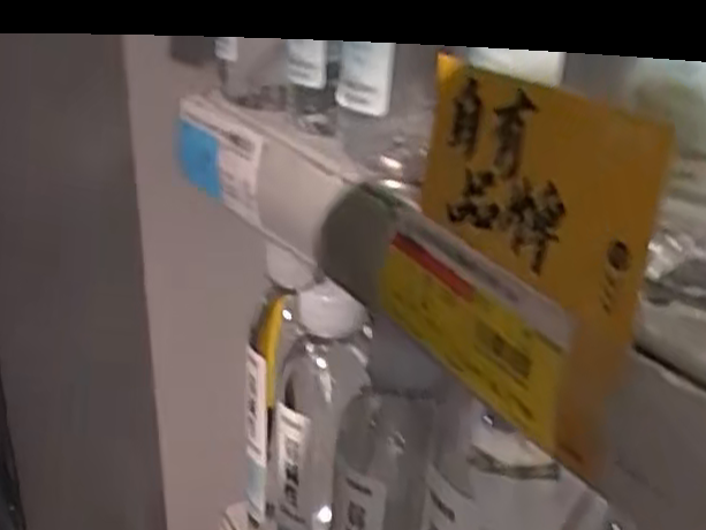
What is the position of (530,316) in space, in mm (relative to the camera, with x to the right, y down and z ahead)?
(45, 13, 220)

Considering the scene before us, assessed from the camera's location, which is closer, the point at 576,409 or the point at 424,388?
the point at 576,409

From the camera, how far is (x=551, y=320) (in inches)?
8.44

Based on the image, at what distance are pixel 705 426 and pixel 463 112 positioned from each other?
0.104 meters

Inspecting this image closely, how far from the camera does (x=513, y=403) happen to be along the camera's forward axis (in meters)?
0.236

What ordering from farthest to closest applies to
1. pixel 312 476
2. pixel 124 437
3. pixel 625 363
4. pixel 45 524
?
pixel 45 524
pixel 124 437
pixel 312 476
pixel 625 363

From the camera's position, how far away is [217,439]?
51.3cm

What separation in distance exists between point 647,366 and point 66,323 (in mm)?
414

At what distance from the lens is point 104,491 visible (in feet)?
1.938

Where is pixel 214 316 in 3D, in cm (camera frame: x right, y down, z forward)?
(-8.3, 3.1, 50.8)

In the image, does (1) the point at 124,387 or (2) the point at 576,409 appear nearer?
(2) the point at 576,409

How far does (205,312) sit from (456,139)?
1.001 ft

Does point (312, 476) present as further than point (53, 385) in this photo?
No

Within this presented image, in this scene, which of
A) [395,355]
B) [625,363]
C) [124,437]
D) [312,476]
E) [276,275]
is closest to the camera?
[625,363]

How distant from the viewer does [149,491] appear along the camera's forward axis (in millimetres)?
559

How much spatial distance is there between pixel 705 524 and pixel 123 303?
0.333 metres

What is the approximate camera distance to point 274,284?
42.5 cm

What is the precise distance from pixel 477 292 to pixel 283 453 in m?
0.205

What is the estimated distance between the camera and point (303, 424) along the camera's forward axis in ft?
1.280

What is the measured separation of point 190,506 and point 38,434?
0.433 ft

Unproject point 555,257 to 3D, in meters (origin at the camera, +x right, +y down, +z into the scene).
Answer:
(0.050, -0.002, 0.213)

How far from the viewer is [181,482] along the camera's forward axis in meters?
0.538

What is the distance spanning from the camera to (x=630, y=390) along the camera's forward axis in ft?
0.635
